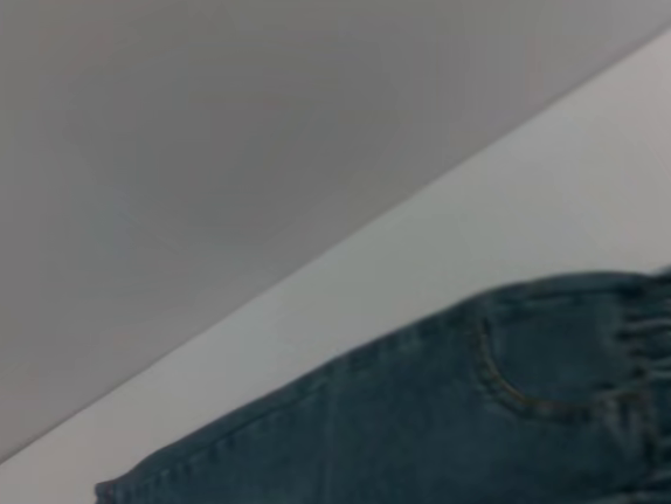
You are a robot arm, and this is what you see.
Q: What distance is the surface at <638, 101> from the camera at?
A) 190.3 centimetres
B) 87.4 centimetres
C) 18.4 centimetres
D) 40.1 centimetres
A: D
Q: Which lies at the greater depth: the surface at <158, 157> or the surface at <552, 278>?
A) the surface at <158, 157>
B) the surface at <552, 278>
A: A
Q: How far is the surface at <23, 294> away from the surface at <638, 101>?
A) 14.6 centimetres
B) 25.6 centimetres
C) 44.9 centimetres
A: C
